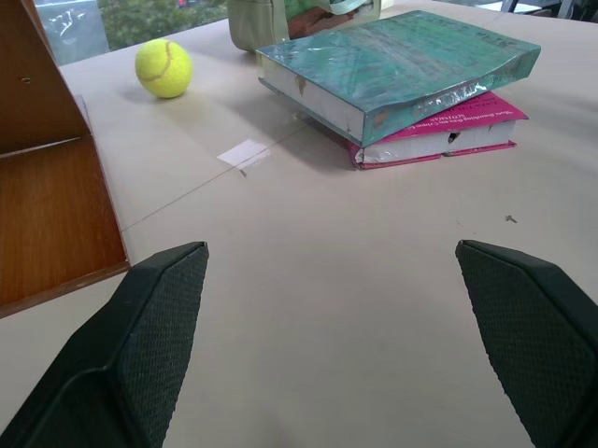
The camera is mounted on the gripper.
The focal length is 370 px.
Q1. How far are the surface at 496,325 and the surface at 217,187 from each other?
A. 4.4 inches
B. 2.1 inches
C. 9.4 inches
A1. C.

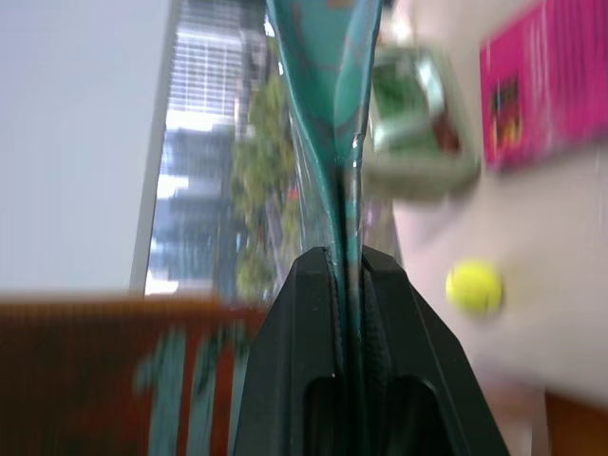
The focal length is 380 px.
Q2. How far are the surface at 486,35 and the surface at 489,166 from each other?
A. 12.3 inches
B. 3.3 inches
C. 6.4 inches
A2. C.

